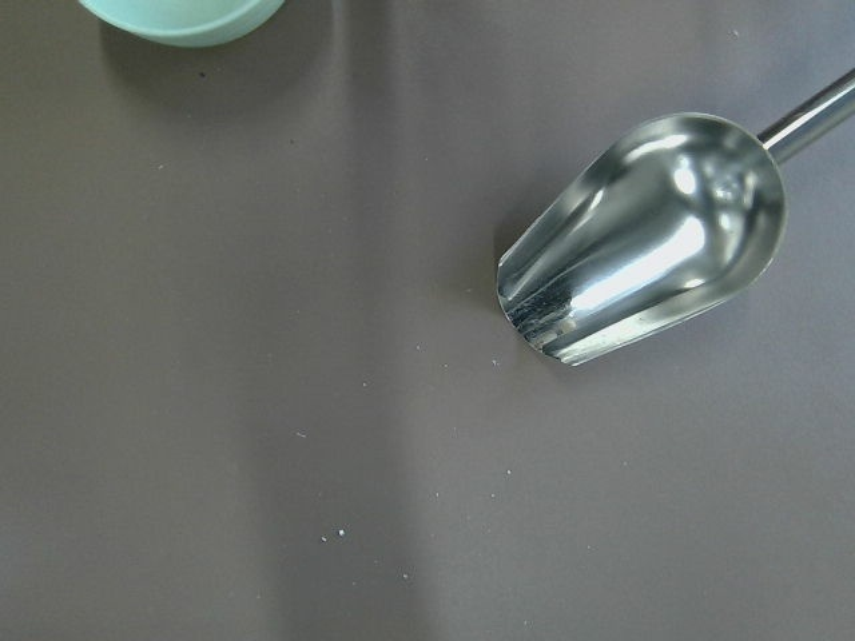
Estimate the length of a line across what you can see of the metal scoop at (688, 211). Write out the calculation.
Actual size: about 9.6 cm
Opposite edges: (647, 123), (729, 297)
Apparent size = sqrt((729 - 647)^2 + (297 - 123)^2) = 192 px
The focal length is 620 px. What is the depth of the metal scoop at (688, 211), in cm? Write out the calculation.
Depth = focal length * actual size / apparent size = 620 * 9.6 / 192 = 31.0 cm
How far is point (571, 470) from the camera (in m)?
0.35
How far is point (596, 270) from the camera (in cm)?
32.5
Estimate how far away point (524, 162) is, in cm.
34.6
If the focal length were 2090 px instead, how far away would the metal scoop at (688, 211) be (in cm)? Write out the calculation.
Depth = focal length * actual size / apparent size = 2090 * 9.6 / 192 = 104.5 cm
